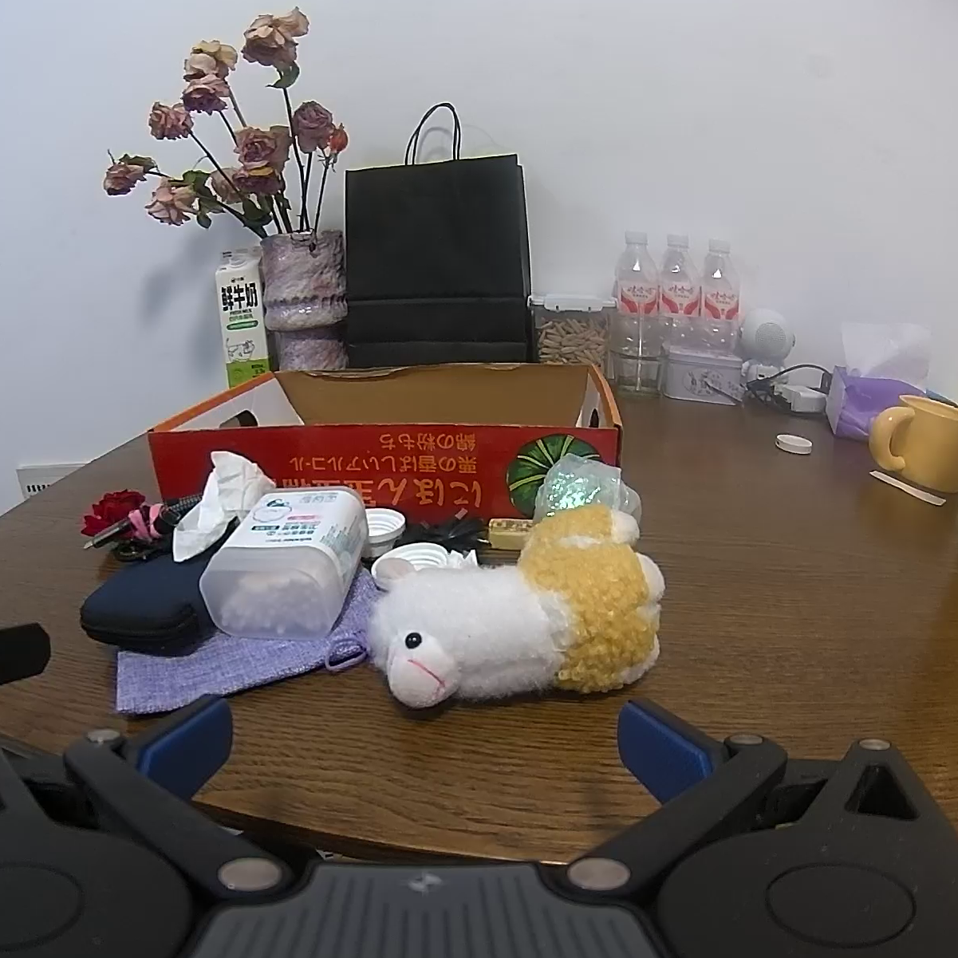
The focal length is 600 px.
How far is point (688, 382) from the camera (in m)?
0.69
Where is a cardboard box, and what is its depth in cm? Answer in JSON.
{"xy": [432, 443], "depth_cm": 35.2}
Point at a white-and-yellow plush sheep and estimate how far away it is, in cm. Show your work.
Location: (574, 616)
Edge pixels: (389, 684), (659, 570)
Span in pixels = √((659 − 389)² + (684 − 570)²) = 293 px
Physical span ≈ 11.2 cm
Depth = focal length × physical span / span in pixels = 600 × 11.2 / 293 = 22.9 cm
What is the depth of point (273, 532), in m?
0.28
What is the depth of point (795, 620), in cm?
26.9
